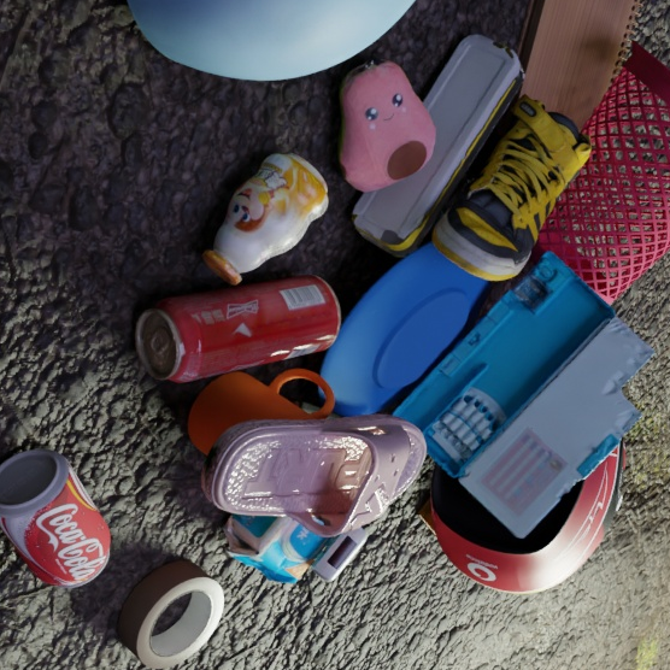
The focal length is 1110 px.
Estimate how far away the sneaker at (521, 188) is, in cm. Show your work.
Edges: (564, 115), (462, 269)
Real size parallel to the image plane ≈ 16.6 cm
Size in the image = √((564 - 462)² + (269 - 115)²) = 185 px
Depth = focal length · real size / size in the image = 1110 · 16.6 / 185 = 99.6 cm
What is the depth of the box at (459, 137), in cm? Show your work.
Edges: (500, 44), (374, 245)
Real size parallel to the image plane ≈ 21.1 cm
Size in the image = √((500 - 374)² + (245 - 44)²) = 237 px
Depth = focal length · real size / size in the image = 1110 · 21.1 / 237 = 98.8 cm
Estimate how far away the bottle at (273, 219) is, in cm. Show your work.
Edges: (314, 166), (215, 273)
Real size parallel to the image plane ≈ 11.4 cm
Size in the image = √((314 - 215)² + (273 - 166)²) = 146 px
Depth = focal length · real size / size in the image = 1110 · 11.4 / 146 = 86.7 cm
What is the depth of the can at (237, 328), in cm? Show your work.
Edges: (136, 349), (338, 303)
Real size parallel to the image plane ≈ 16.7 cm
Size in the image = √((338 - 136)² + (349 - 303)²) = 207 px
Depth = focal length · real size / size in the image = 1110 · 16.7 / 207 = 89.6 cm
